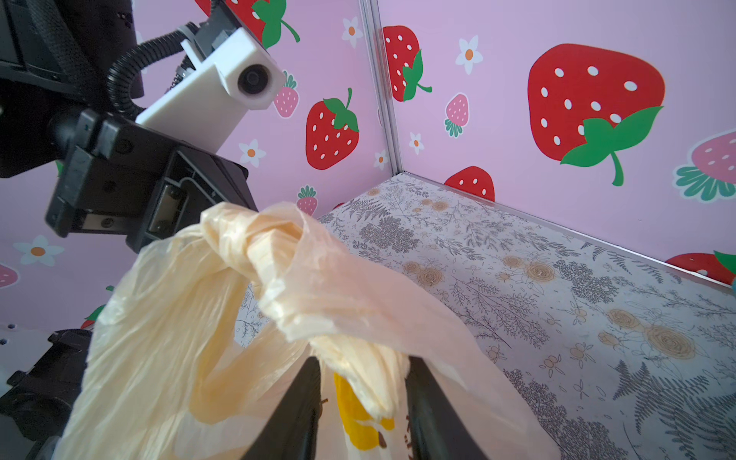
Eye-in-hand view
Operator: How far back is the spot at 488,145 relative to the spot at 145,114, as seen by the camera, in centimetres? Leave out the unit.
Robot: 42.3
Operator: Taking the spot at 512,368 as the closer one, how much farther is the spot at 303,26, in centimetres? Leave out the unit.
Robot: 29.5
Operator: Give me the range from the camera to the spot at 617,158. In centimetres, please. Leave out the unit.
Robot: 39.3
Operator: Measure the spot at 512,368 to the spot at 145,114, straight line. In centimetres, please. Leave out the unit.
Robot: 41.9
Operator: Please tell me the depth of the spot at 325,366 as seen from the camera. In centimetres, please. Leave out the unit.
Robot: 19.9
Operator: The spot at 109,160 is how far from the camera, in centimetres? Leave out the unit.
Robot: 12.7
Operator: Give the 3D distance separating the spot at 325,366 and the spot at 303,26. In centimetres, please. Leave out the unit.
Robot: 69.2
